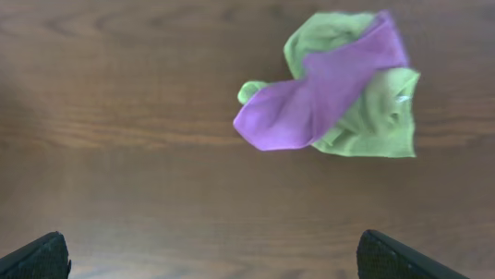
1. Tell me whether the jaws would still fall short of the purple cloth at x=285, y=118 once pushed 15 centimetres along their axis. Write 1 for yes and 0 for no.
1
2. how far left or right do the fingers have to go to be in line with the purple cloth
Use cm. Number only. Count right as positive.
+11.1
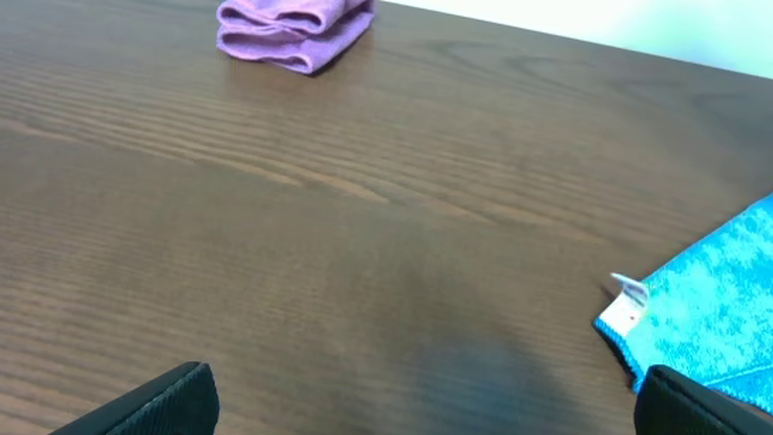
3. Tell me whether the jaws would still fall short of the purple cloth at x=296, y=14 once pushed 20 centimetres along their axis. Write 1 for yes and 0 for no.
1
4. how far left or right do the fingers have to go to be in line with the blue cloth at x=756, y=322
Use cm. Number only. Positive means right.
+21.3
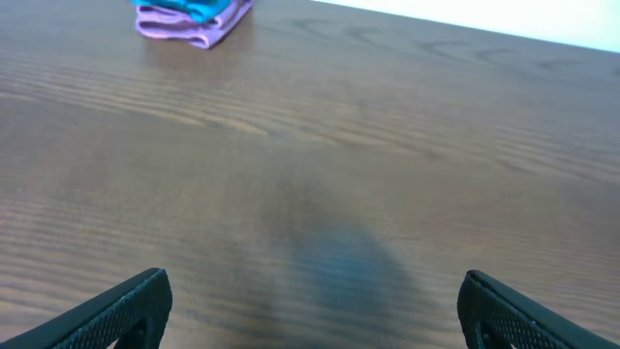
5. Tell me whether the jaws would still fall short of the purple cloth at x=162, y=23 once pushed 90 centimetres along their axis. Write 1 for yes and 0 for no.
0
6. how far left or right do the fingers have to go to be in line with the purple cloth at x=162, y=23
Use cm. Number only. Positive means right.
-18.7
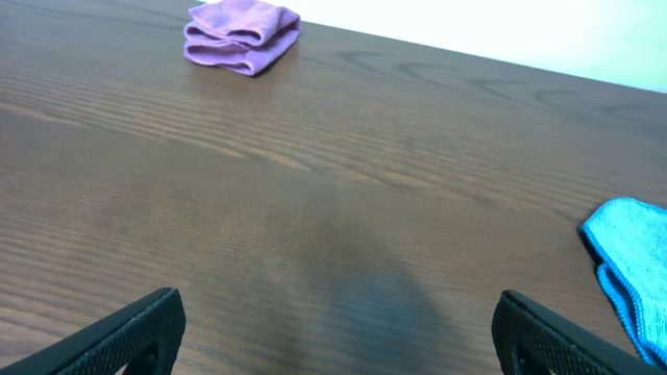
7. Tell me whether the jaws would still fall short of the blue cloth at x=623, y=229 once pushed 10 centimetres along their axis. Write 1 for yes and 0 for no.
1
8. how far left or right do the fingers have to go to be in line with the purple cloth at x=242, y=31
Use cm. Number only. Positive means right.
-11.3
